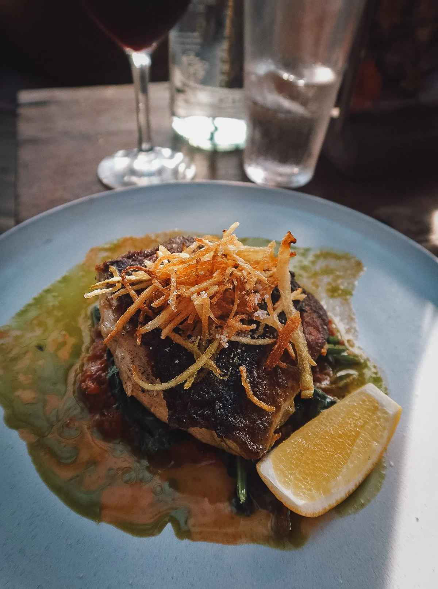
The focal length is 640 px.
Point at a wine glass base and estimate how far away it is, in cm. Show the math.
Pixel: (144, 167)
Opposite edges: (97, 171), (193, 165)
Apparent size = sqrt((193 - 97)^2 + (171 - 165)^2) = 96 px
Real size: about 7.2 cm
Distance from the camera = focal length * real size / apparent size = 640 * 7.2 / 96 = 48.0 cm
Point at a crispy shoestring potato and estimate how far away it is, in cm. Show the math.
Pixel: (215, 306)
Opposite edges: (93, 284), (300, 321)
Apparent size = sqrt((300 - 93)^2 + (321 - 284)^2) = 210 px
Real size: about 9.9 cm
Distance from the camera = focal length * real size / apparent size = 640 * 9.9 / 210 = 30.2 cm
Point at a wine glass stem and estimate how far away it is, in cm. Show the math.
Pixel: (142, 95)
Opposite edges: (139, 52), (145, 151)
Apparent size = sqrt((145 - 139)^2 + (151 - 52)^2) = 99 px
Real size: about 6.9 cm
Distance from the camera = focal length * real size / apparent size = 640 * 6.9 / 99 = 44.6 cm
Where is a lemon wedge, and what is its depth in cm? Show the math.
Pixel: (331, 452)
Opposite edges: (278, 498), (392, 400)
Apparent size = sqrt((392 - 278)^2 + (498 - 400)^2) = 150 px
Real size: about 6.6 cm
Distance from the camera = focal length * real size / apparent size = 640 * 6.6 / 150 = 28.2 cm
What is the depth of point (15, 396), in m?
0.302
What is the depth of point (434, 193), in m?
0.483
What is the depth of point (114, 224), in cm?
39.1
